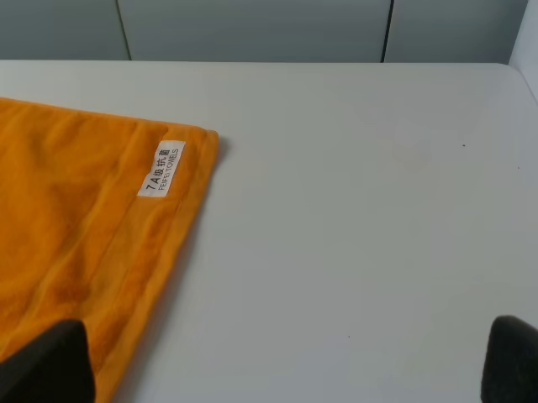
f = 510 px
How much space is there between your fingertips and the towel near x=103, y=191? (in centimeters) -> 40.0 cm
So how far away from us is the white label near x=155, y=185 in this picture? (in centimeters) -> 48.7 cm
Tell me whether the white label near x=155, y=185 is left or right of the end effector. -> Left
